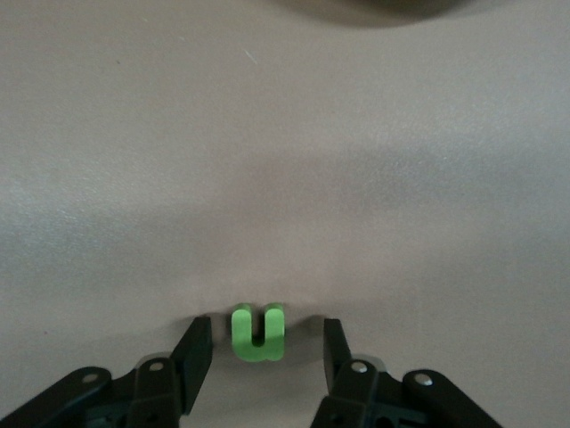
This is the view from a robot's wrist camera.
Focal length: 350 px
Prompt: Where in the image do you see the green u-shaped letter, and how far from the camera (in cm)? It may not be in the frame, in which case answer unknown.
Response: 258,353, 15.0 centimeters

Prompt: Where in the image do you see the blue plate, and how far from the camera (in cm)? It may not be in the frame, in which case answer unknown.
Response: unknown

